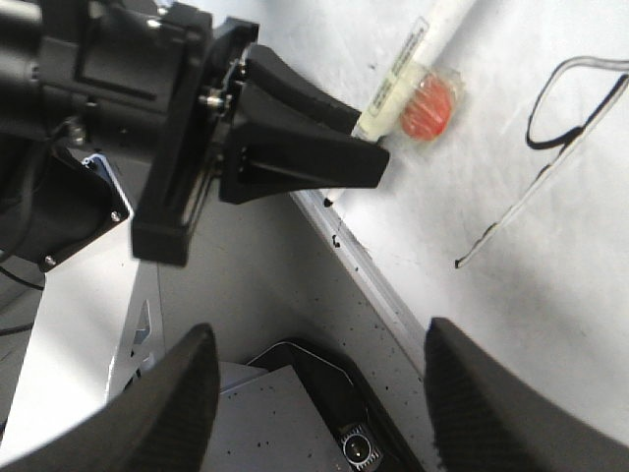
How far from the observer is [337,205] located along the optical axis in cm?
28.8

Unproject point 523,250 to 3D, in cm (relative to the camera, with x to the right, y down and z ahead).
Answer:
(8.6, 1.0, 20.4)

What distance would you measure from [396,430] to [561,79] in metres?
0.86

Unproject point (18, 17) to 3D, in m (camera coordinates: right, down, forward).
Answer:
(-0.111, -0.077, 0.179)

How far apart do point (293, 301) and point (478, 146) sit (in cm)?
87.4

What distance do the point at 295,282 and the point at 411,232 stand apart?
2.639 ft

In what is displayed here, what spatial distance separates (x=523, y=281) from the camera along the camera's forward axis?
0.21m

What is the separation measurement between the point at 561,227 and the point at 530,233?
0.042ft

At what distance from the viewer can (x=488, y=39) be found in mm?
197

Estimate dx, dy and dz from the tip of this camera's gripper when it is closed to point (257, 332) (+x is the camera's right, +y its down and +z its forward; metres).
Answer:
(-0.137, 0.210, 0.969)

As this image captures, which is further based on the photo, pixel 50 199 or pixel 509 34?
pixel 50 199

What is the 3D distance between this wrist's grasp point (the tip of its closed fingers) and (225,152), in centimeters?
10.6

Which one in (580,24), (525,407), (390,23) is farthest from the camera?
(390,23)

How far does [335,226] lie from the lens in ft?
0.96

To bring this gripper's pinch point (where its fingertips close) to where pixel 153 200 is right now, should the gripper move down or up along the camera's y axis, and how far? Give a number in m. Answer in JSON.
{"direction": "up", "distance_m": 0.040}

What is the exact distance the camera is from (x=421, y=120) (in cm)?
20.6

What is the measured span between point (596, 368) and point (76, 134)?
0.23 meters

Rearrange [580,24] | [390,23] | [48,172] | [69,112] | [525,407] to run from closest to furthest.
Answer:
[525,407]
[580,24]
[69,112]
[390,23]
[48,172]

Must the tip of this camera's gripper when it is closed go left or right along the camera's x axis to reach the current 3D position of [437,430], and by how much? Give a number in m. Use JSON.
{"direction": "right", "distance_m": 0.025}

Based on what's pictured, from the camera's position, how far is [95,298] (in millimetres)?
456

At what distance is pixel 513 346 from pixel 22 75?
0.753ft

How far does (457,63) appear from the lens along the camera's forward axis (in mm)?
210

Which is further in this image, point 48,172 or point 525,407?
point 48,172

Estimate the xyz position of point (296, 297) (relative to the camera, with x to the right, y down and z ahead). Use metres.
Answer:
(-0.048, 0.156, 1.045)

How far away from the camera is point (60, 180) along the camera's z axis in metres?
0.39

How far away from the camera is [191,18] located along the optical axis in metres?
0.19

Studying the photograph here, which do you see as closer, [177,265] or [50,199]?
[177,265]
